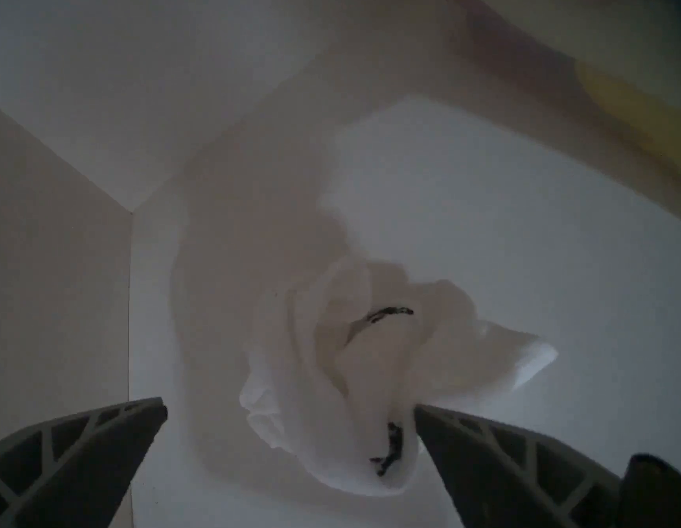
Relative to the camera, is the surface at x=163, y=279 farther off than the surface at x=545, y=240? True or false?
true
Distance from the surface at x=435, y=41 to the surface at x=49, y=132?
approximately 38.1 centimeters
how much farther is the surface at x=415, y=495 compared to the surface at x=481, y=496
approximately 6.9 centimeters
